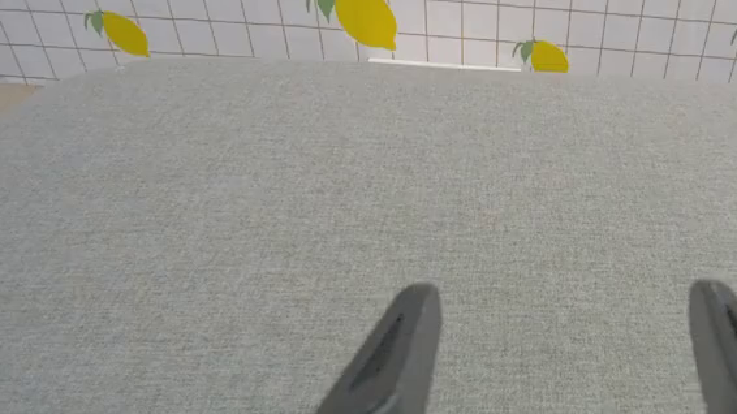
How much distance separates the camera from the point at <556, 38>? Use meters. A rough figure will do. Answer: It's 0.88 m away.
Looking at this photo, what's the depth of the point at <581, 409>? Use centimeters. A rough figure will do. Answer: It's roughly 19 cm from the lens.
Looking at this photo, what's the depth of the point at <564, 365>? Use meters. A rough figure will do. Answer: The camera is 0.20 m from the point at <564, 365>.
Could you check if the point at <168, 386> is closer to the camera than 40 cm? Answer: Yes
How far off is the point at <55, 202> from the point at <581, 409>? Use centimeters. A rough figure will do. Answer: I'd say 25 cm.
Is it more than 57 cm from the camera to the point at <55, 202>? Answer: No
